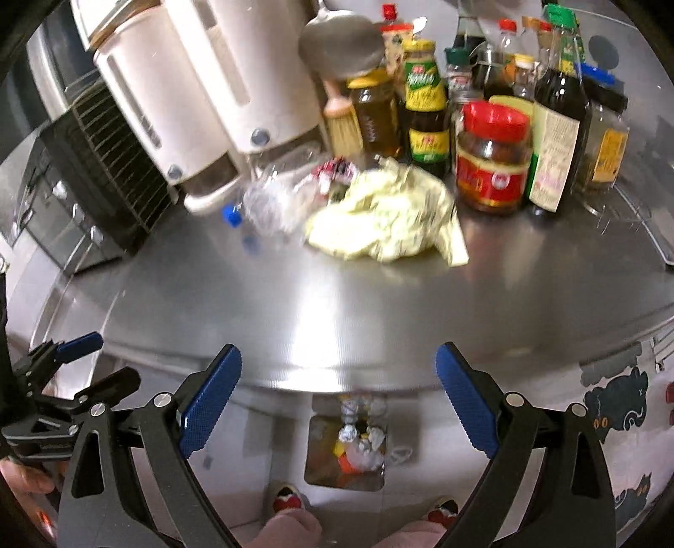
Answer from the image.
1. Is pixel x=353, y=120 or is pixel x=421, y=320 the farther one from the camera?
Pixel x=353, y=120.
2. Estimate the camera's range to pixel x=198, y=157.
Around 352 millimeters.
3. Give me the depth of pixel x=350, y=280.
Around 245 millimeters.
